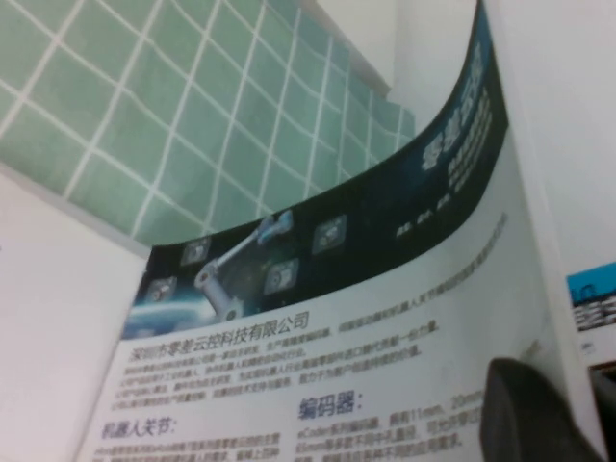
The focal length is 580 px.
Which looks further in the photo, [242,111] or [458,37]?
[458,37]

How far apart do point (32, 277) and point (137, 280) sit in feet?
0.18

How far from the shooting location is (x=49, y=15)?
302 mm

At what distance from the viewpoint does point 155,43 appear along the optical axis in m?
0.35

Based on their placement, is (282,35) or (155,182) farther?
(282,35)

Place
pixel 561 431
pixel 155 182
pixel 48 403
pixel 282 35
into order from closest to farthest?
pixel 561 431 → pixel 48 403 → pixel 155 182 → pixel 282 35

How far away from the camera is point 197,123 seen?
35.9cm

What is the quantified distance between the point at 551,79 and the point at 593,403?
0.48 metres

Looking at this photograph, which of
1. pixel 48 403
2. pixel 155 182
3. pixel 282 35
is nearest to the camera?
pixel 48 403

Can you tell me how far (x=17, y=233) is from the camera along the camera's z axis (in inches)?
9.61

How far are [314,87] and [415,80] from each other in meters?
0.17

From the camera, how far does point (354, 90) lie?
1.725 ft

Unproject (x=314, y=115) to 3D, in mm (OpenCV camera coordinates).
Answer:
(11, -97, 459)

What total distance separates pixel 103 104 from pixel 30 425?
164mm

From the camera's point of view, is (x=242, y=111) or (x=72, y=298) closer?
(x=72, y=298)

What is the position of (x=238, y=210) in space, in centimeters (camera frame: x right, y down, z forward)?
(-3.9, -1.8, 36.3)

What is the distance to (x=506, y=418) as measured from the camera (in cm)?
9.5

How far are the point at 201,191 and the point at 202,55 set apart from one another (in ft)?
0.32

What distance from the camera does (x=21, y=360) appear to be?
23.6 centimetres

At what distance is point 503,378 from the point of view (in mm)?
103

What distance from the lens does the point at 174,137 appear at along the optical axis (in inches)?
13.41

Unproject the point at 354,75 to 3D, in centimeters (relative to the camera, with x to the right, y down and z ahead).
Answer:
(5.0, -15.0, 53.6)

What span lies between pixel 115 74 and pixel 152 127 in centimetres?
3.4
